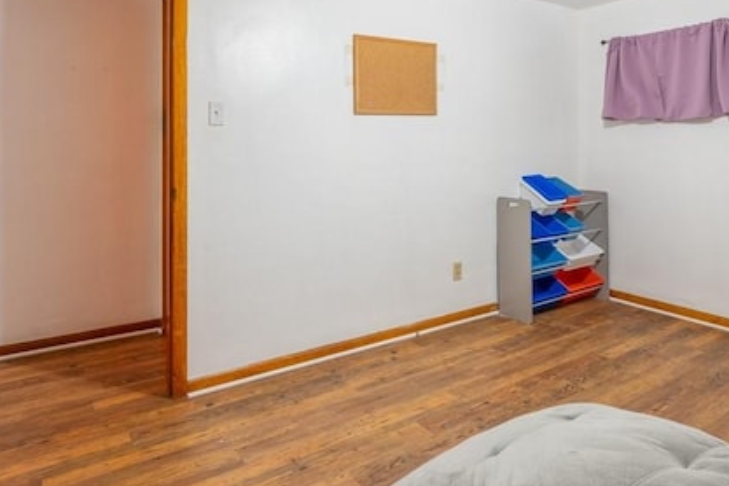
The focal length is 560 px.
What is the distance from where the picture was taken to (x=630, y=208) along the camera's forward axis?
3880mm

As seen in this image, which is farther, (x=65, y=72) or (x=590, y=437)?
(x=65, y=72)

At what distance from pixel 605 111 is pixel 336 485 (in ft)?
10.5

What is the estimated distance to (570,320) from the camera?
361 cm

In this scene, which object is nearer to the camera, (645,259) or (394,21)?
(394,21)

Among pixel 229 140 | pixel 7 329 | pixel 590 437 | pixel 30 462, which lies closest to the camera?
pixel 590 437

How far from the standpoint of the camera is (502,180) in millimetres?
3740

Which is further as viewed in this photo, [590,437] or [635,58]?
[635,58]

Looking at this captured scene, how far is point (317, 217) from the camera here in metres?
3.01

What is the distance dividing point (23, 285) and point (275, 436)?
75.2 inches

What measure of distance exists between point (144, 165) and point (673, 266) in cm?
354

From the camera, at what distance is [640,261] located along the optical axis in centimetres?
385

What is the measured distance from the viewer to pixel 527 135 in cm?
383

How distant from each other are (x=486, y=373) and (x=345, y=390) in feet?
2.39

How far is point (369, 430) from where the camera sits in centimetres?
233

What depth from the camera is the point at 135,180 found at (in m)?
3.59

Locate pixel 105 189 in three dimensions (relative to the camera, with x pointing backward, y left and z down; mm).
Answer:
(-3510, 1572, -335)

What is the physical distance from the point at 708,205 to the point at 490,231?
4.57ft

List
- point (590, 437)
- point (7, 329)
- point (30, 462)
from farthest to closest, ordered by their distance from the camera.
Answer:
1. point (7, 329)
2. point (30, 462)
3. point (590, 437)

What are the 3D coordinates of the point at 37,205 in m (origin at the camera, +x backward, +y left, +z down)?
(-3.31, 1.85, -0.22)

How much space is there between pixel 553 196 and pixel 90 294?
2.98m

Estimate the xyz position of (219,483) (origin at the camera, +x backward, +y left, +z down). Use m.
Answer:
(-2.01, 0.49, 0.82)

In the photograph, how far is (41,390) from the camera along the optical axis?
2790 mm
